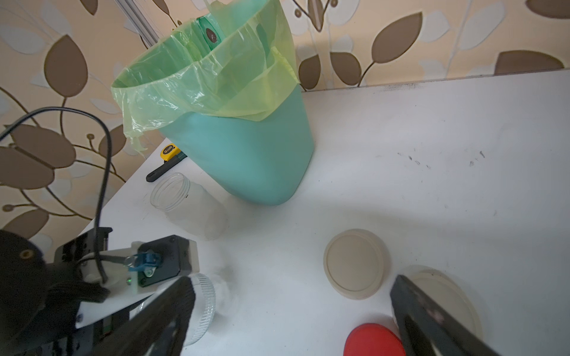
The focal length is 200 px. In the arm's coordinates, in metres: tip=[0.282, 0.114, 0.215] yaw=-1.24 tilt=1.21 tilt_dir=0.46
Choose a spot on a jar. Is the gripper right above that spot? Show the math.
Jar: pixel (193, 210)
Going straight down, the gripper lands at: (347, 334)
Offset right in the picture ≈ -0.213 m
Offset up in the picture ≈ 0.152 m
Picture right, in the arm's axes = (cos(yaw), sin(yaw)) = (cos(-1.24), sin(-1.24)) = (0.325, -0.946)
Picture up, in the arm's axes = (-sin(yaw), cos(yaw)) = (0.946, 0.325)
Move = offset right * picture right + offset up * picture up = -0.213 * (0.325, -0.946) + 0.152 * (0.946, 0.325) = (0.075, 0.251) m
New position = tip + move = (0.282, 0.114) + (0.075, 0.251) = (0.357, 0.365) m
Length of the move = sqrt(0.075^2 + 0.251^2) = 0.262 m
Lined up (within 0.02 m)? 0.262 >= 0.02, so no
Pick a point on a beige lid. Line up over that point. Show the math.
Beige lid: pixel (353, 260)
Going straight down, the gripper lands at: (347, 334)
Offset right in the picture ≈ 0.024 m
Offset up in the picture ≈ 0.075 m
Picture right, in the arm's axes = (cos(yaw), sin(yaw)) = (cos(-1.24), sin(-1.24)) = (0.325, -0.946)
Picture up, in the arm's axes = (-sin(yaw), cos(yaw)) = (0.946, 0.325)
Move = offset right * picture right + offset up * picture up = 0.024 * (0.325, -0.946) + 0.075 * (0.946, 0.325) = (0.079, 0.002) m
New position = tip + move = (0.282, 0.114) + (0.079, 0.002) = (0.361, 0.116) m
Length of the move = sqrt(0.079^2 + 0.002^2) = 0.079 m
Lined up before the move (within 0.02 m)? 0.079 >= 0.02, so no
